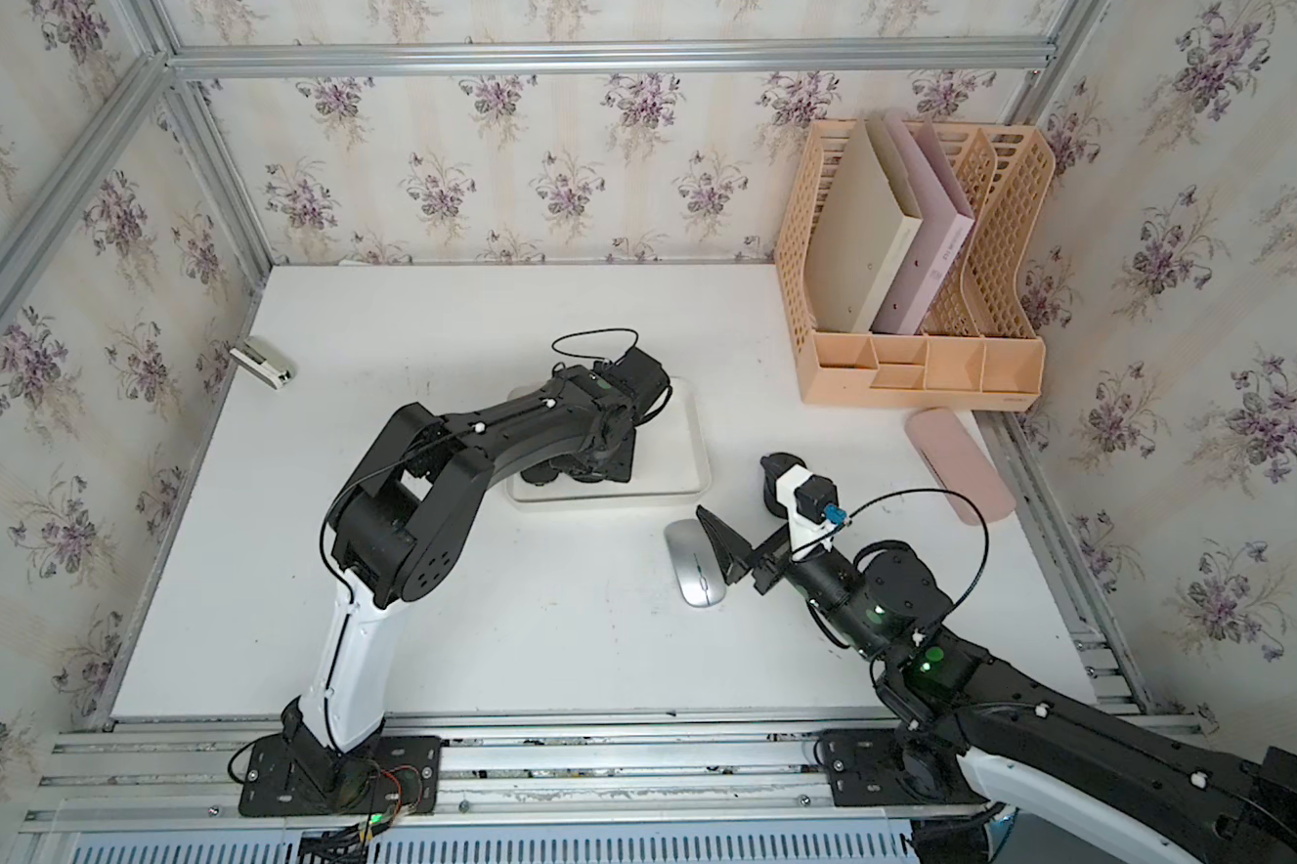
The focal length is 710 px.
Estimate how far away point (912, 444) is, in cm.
100.6
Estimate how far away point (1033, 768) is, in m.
0.561
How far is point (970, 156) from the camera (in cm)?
106.0
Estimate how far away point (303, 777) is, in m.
0.682
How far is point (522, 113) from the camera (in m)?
1.074
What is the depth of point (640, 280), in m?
1.267
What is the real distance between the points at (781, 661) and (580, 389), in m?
0.416
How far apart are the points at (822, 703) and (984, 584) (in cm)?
33.1
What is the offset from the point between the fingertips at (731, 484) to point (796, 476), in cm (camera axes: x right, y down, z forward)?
3.8, -2.9, -10.3
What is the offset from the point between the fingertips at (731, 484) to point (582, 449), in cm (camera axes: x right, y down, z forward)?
-16.0, -4.9, -7.0
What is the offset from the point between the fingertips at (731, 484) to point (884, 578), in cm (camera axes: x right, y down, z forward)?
9.5, 4.5, -16.1
